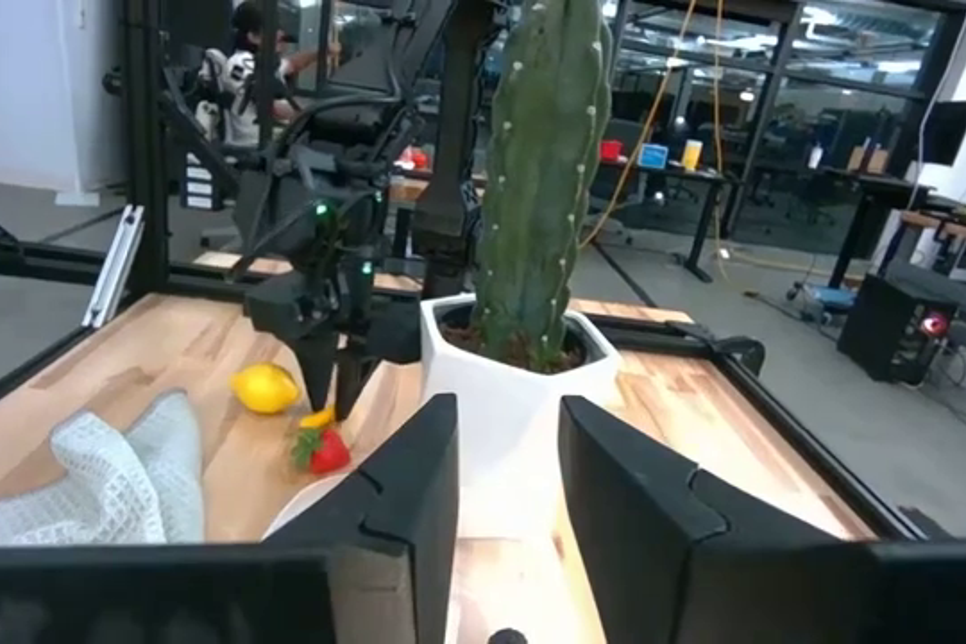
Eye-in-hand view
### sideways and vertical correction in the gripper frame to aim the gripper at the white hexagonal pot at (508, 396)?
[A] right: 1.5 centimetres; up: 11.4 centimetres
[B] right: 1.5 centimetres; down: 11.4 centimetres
B

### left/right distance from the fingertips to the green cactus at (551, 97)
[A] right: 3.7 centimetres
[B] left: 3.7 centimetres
A

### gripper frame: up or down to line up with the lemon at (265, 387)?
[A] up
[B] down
B

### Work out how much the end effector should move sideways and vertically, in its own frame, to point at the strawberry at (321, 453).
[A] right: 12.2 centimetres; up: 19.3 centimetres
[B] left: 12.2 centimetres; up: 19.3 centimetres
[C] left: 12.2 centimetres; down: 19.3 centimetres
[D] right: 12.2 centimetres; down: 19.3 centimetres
C

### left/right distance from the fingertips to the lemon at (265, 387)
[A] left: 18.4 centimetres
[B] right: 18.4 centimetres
A

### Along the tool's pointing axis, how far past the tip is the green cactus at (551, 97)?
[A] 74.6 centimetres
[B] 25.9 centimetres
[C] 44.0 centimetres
B

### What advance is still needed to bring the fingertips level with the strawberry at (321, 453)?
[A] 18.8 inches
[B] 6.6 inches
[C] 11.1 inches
C

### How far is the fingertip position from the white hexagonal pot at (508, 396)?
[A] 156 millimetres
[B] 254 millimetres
B

